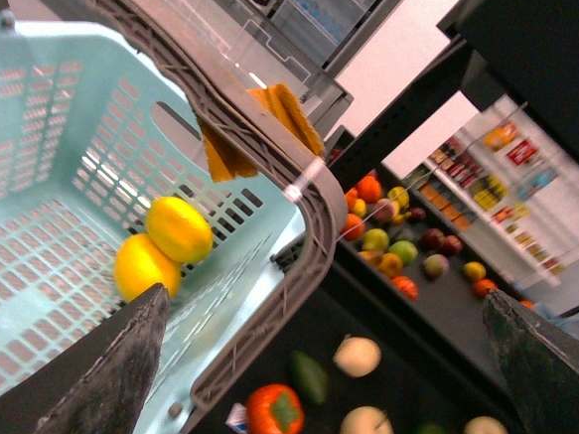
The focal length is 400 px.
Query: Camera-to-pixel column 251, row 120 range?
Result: Its depth is about 180 mm.
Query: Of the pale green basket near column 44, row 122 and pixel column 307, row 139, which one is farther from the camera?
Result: The pale green basket near column 44, row 122.
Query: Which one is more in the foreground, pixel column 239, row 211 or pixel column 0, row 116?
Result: Pretty sure it's pixel column 0, row 116.
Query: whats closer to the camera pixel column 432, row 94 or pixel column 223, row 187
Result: Pixel column 223, row 187, I think.
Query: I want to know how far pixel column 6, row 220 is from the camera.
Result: I'd say 391 mm.
